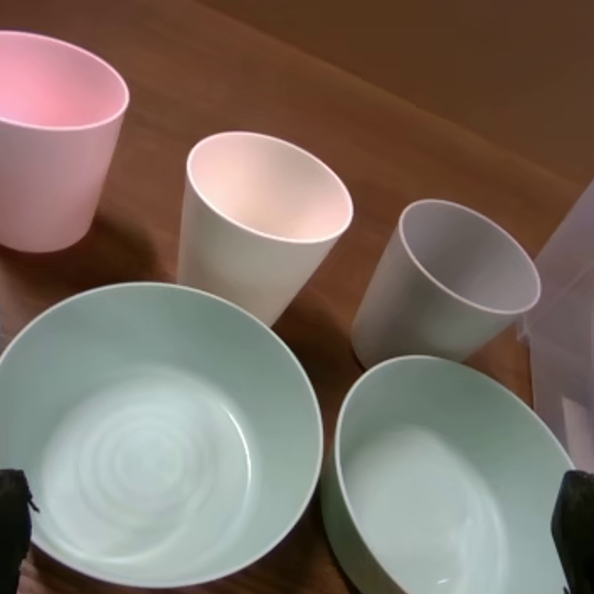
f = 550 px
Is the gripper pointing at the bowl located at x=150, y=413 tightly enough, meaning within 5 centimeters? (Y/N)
N

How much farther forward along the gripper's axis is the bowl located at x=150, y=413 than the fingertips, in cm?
12.5

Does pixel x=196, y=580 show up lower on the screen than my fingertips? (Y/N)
Y

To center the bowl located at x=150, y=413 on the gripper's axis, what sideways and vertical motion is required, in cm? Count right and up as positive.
(-6.4, -7.8)

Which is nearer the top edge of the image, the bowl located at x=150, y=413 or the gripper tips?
the bowl located at x=150, y=413

